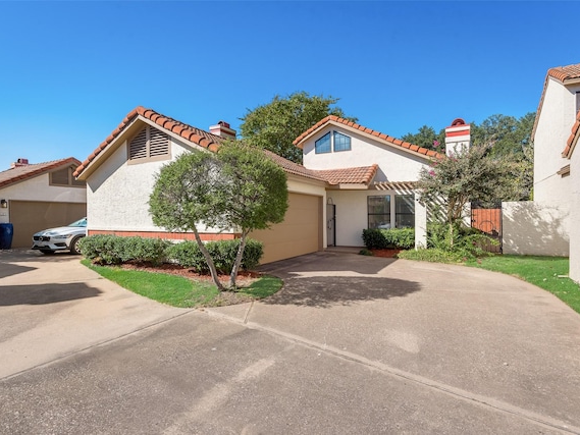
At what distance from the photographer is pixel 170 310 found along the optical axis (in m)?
5.68

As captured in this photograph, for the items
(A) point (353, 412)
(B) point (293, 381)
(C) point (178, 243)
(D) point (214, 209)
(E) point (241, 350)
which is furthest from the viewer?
(C) point (178, 243)

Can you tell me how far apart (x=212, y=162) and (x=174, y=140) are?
4.19m

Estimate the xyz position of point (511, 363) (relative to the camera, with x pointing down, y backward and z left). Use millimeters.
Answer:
(1727, -3752, -2623)

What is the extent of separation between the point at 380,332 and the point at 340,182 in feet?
29.8

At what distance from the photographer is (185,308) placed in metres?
5.77

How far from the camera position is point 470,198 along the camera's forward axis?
11.1m

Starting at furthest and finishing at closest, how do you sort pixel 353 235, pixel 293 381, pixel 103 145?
pixel 353 235 → pixel 103 145 → pixel 293 381

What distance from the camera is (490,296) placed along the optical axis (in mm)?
6610

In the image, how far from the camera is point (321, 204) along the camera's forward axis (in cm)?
1340

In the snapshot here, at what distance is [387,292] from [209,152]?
4.76 meters

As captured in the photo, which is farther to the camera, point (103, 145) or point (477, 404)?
point (103, 145)

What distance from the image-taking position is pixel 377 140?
48.0ft

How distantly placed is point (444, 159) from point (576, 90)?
19.2 ft

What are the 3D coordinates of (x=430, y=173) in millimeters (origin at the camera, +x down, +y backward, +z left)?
(-1652, -11904, -5293)

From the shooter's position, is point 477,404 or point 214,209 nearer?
point 477,404

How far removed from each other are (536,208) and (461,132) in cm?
407

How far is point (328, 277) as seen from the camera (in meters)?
8.34

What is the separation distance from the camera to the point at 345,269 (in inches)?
373

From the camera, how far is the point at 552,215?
11904mm

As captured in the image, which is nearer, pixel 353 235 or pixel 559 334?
pixel 559 334

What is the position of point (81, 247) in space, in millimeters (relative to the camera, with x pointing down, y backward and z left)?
(960, -10325, 6801)

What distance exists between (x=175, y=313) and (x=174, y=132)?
560 cm
